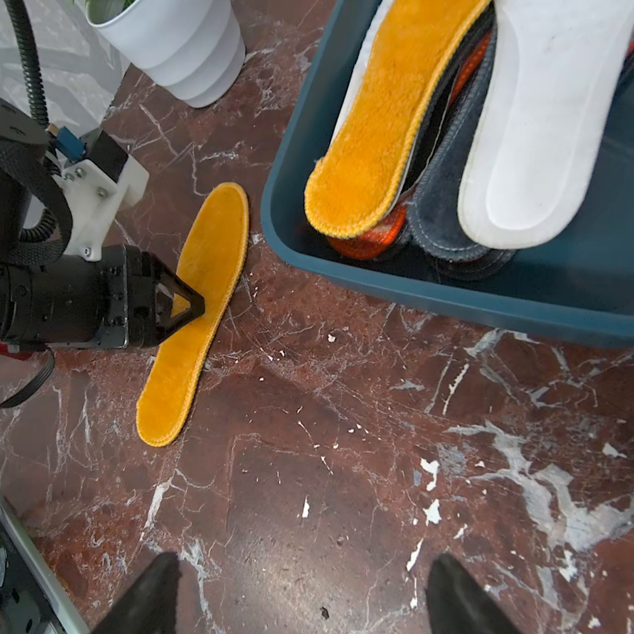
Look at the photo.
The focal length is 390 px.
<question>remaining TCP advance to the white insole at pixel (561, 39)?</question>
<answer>Looks like 19.8 cm.</answer>
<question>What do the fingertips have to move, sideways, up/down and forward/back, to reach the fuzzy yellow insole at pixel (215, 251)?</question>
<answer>8.2 cm to the left, 0.1 cm up and 30.1 cm forward to reach the fuzzy yellow insole at pixel (215, 251).</answer>
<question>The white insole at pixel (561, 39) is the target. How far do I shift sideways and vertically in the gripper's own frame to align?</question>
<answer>The alignment correction needed for the white insole at pixel (561, 39) in the gripper's frame is 14.0 cm to the right and 13.4 cm up.</answer>
